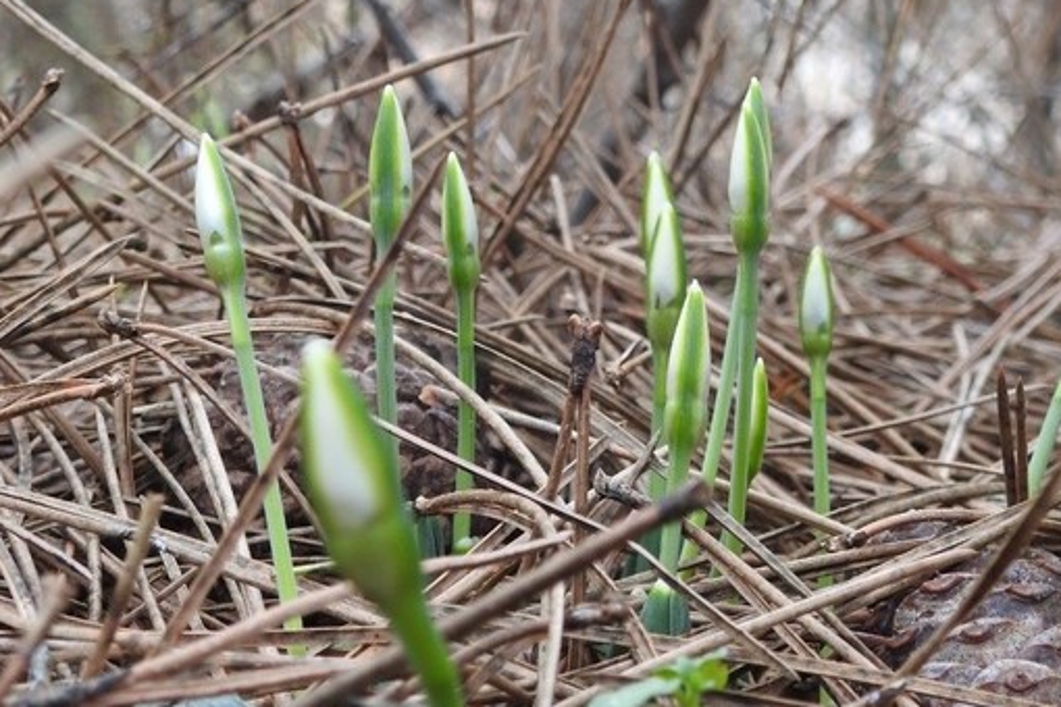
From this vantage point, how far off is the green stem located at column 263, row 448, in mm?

Roughly 382 millimeters

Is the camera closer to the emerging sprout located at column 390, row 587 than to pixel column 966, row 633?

Yes

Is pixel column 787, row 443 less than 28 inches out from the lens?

Yes

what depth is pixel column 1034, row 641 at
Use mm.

Roughly 375 millimeters

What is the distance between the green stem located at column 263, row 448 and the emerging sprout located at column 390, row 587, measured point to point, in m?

Roughly 0.126 meters

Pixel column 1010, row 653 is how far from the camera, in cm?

Roughly 37.5 centimeters

